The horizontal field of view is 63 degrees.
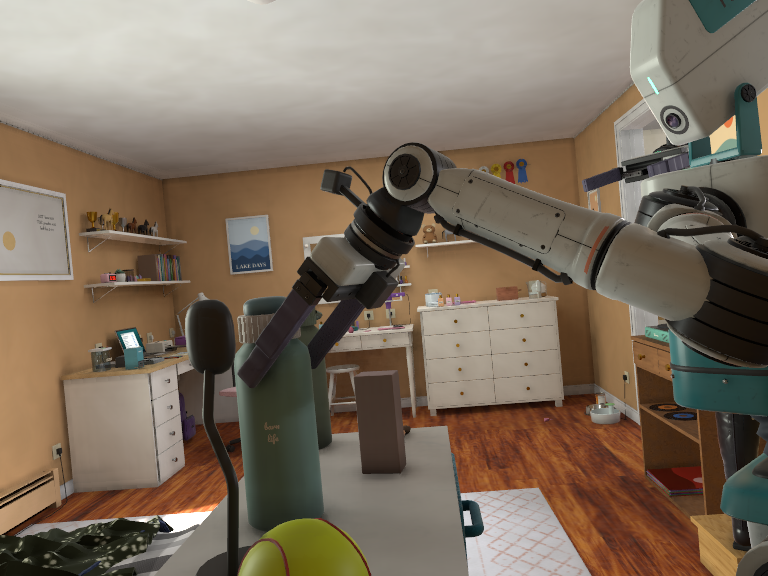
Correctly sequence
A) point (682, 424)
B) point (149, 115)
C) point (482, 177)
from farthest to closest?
point (149, 115) > point (682, 424) > point (482, 177)

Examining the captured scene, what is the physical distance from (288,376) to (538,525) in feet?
8.224

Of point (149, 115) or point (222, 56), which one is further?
point (149, 115)

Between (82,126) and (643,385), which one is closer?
(643,385)

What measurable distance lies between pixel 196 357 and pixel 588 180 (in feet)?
3.030

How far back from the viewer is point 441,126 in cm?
471.0

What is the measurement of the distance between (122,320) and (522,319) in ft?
10.404

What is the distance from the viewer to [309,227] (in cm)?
573.4

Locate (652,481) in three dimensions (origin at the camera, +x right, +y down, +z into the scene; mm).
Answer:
(1384, 997, 3235)

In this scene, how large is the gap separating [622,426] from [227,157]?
144.15 inches

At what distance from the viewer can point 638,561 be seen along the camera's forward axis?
243.7 cm

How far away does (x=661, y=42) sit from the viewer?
88.3 centimetres

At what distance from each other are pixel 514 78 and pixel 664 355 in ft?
5.926

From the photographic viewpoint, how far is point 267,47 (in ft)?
9.418

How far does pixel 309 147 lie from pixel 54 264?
6.781 ft

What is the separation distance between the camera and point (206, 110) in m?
3.769

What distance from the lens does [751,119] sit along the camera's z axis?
2.956 feet

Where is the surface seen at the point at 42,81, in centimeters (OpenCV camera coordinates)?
(-165.8, -100.3, 304.9)

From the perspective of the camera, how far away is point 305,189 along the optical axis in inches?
225.58

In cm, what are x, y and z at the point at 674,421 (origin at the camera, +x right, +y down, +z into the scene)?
(135.4, 62.2, 292.7)

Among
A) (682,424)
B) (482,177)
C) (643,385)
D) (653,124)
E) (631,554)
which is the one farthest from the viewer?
(653,124)

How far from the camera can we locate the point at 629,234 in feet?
1.610

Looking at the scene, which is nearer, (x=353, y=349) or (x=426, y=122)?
(x=426, y=122)
